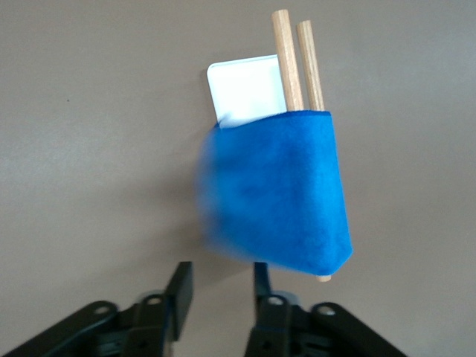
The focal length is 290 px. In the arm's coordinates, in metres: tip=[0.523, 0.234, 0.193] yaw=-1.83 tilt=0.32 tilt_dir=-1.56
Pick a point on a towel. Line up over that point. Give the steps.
Towel: pixel (280, 189)
Going straight down, the gripper lands at: (182, 232)
Error right in the image ≈ 0.072 m
Error up in the image ≈ 0.054 m
Image right, in the arm's axes = (cos(yaw), sin(yaw)) = (cos(-1.83), sin(-1.83)) = (-0.256, -0.967)
Image up, in the arm's axes = (-sin(yaw), cos(yaw)) = (0.967, -0.256)
Move = error right * image right + error up * image up = 0.072 * (-0.256, -0.967) + 0.054 * (0.967, -0.256) = (0.034, -0.083) m
New position = tip + move = (0.523, 0.234) + (0.034, -0.083) = (0.557, 0.151) m
Distance to move = sqrt(0.034^2 + (-0.083)^2) = 0.090 m
Lined up before the move (within 0.02 m)? 0.090 >= 0.02, so no
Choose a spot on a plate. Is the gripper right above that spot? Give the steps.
Plate: pixel (245, 88)
Going straight down, the gripper lands at: (182, 232)
Error right in the image ≈ 0.080 m
Error up in the image ≈ 0.178 m
Image right, in the arm's axes = (cos(yaw), sin(yaw)) = (cos(-1.83), sin(-1.83)) = (-0.256, -0.967)
Image up, in the arm's axes = (-sin(yaw), cos(yaw)) = (0.967, -0.256)
Move = error right * image right + error up * image up = 0.080 * (-0.256, -0.967) + 0.178 * (0.967, -0.256) = (0.152, -0.123) m
New position = tip + move = (0.523, 0.234) + (0.152, -0.123) = (0.675, 0.111) m
Distance to move = sqrt(0.152^2 + (-0.123)^2) = 0.196 m
Lined up (within 0.02 m)? 0.196 >= 0.02, so no
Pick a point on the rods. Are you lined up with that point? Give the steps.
Rods: pixel (285, 59)
Going straight down, the gripper lands at: (182, 232)
Error right in the image ≈ 0.072 m
Error up in the image ≈ 0.163 m
Image right, in the arm's axes = (cos(yaw), sin(yaw)) = (cos(-1.83), sin(-1.83)) = (-0.256, -0.967)
Image up, in the arm's axes = (-sin(yaw), cos(yaw)) = (0.967, -0.256)
Move = error right * image right + error up * image up = 0.072 * (-0.256, -0.967) + 0.163 * (0.967, -0.256) = (0.139, -0.111) m
New position = tip + move = (0.523, 0.234) + (0.139, -0.111) = (0.662, 0.123) m
Distance to move = sqrt(0.139^2 + (-0.111)^2) = 0.178 m
Lined up (within 0.02 m)? 0.178 >= 0.02, so no
